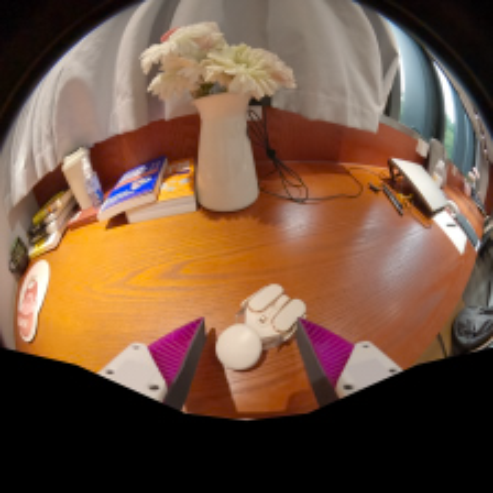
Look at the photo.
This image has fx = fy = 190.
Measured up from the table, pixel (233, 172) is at 3 inches.
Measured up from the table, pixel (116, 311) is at 0 inches.
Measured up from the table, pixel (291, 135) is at 4 inches.
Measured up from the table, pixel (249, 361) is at 1 inch.
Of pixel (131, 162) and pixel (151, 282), pixel (131, 162) is higher.
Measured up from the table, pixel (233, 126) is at 6 inches.
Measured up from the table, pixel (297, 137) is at 3 inches.
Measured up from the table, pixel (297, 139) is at 3 inches.
